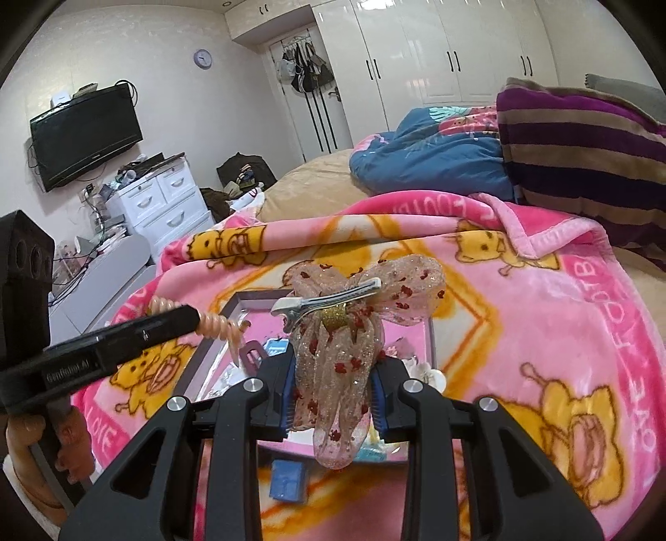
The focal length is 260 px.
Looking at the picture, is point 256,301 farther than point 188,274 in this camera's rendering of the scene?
No

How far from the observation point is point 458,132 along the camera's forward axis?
465 millimetres

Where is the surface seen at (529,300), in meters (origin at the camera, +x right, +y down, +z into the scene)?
(0.274, 0.036, 0.274)

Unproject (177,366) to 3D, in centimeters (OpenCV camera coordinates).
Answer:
(-25.3, 15.0, 34.4)

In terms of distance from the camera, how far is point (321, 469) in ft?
0.637

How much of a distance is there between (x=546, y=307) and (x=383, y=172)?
506mm

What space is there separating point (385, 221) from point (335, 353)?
414 millimetres

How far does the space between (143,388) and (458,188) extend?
70.5 cm

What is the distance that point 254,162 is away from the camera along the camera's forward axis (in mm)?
2072

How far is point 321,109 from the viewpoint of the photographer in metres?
2.677

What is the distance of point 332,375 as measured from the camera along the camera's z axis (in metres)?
0.083

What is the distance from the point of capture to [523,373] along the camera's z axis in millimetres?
208

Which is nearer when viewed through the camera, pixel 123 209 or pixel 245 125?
pixel 123 209

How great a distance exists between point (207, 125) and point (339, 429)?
248.0 cm

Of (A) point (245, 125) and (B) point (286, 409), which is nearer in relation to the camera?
(B) point (286, 409)

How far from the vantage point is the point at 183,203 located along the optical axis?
1.346 meters

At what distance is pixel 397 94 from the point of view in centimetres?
194.3
